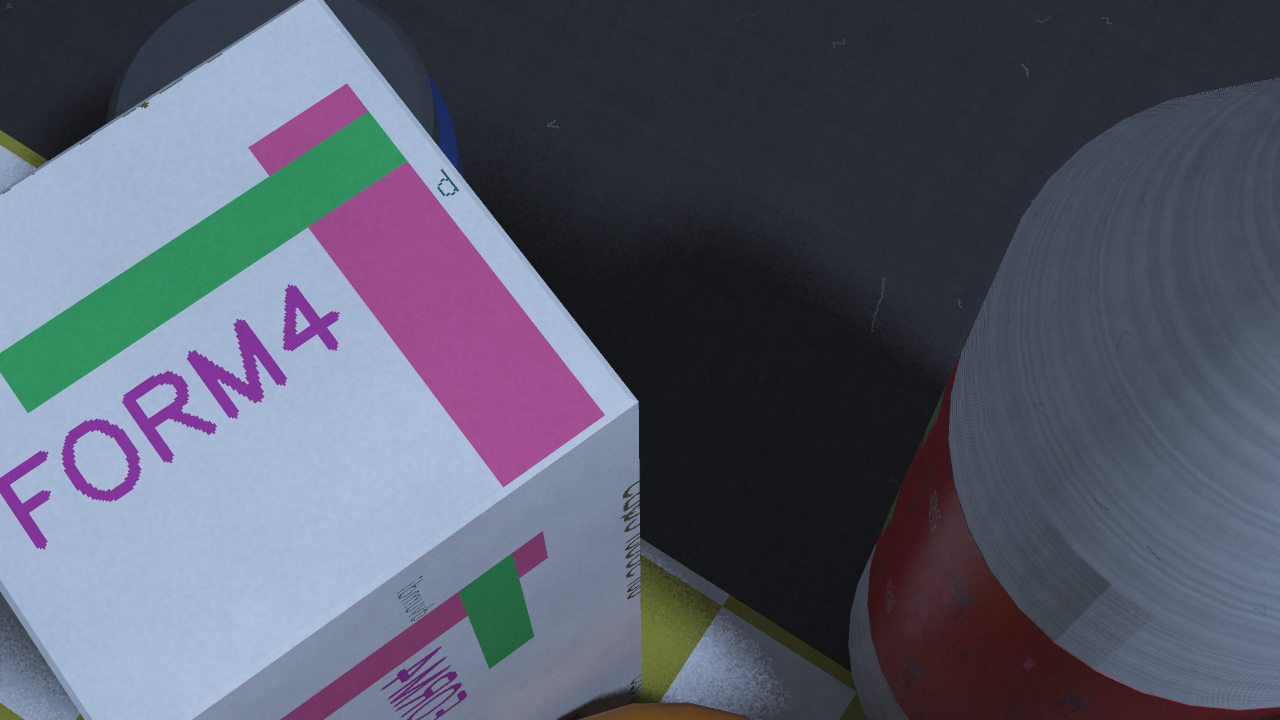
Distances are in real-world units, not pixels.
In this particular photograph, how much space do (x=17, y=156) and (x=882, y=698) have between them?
9.17 inches

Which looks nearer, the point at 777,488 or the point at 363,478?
the point at 363,478

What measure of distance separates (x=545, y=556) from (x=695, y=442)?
17.6 centimetres

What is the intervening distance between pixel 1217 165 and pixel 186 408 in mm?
120

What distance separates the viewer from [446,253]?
0.24 m

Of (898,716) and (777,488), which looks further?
(777,488)

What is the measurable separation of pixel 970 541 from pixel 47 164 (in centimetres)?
13.4

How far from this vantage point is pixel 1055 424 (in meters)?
0.24

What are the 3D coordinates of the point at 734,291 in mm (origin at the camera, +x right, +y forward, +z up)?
(21, 456, 15)

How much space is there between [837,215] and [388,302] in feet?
0.77

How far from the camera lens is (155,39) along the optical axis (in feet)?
1.15

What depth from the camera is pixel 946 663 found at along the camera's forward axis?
33.4 centimetres

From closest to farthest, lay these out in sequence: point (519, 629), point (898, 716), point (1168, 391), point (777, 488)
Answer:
1. point (1168, 391)
2. point (519, 629)
3. point (898, 716)
4. point (777, 488)

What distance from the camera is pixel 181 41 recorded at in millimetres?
351

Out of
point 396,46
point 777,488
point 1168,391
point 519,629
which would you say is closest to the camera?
point 1168,391

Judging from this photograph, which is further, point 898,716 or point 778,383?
point 778,383

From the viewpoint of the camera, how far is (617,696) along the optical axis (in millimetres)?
409

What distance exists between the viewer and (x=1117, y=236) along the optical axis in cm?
23.3

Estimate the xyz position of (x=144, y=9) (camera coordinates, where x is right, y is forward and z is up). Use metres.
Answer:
(-0.117, 0.480, 0.083)

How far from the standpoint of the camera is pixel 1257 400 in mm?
216

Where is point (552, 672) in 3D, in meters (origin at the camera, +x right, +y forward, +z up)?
(-0.015, 0.342, -0.053)

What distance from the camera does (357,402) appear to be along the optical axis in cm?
23.6

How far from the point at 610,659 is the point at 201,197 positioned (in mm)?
151
